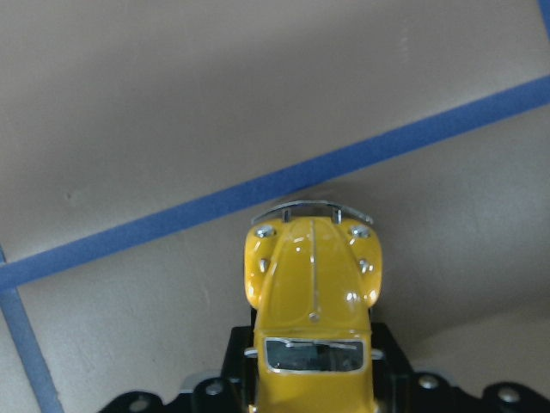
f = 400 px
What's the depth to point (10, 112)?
~16.6 centimetres
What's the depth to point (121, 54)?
~16.1 centimetres
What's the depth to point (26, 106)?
~16.5 centimetres
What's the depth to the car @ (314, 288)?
~12.7 centimetres
